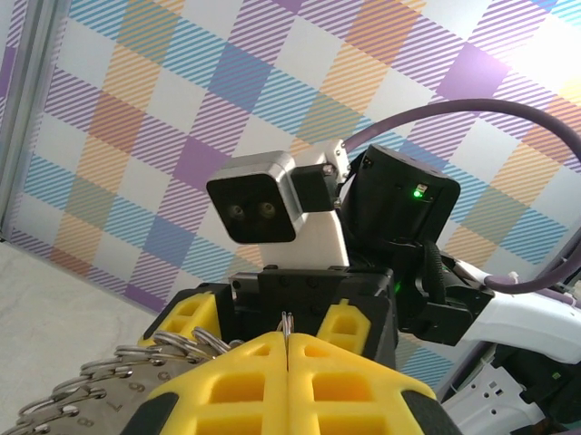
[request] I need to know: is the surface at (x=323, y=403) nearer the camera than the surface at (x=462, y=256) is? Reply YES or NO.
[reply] YES
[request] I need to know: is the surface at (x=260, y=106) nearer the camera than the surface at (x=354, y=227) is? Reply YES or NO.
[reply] NO
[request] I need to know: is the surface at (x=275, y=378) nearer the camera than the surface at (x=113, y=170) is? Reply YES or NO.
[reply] YES
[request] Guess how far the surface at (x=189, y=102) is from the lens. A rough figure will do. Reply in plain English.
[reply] It's about 640 millimeters away.
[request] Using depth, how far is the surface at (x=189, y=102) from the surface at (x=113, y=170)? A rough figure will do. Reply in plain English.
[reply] 207 millimeters
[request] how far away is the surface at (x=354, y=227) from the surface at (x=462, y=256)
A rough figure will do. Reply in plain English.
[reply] Roughly 542 millimeters.
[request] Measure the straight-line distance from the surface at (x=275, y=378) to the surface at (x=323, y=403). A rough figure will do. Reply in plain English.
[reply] 11 millimeters
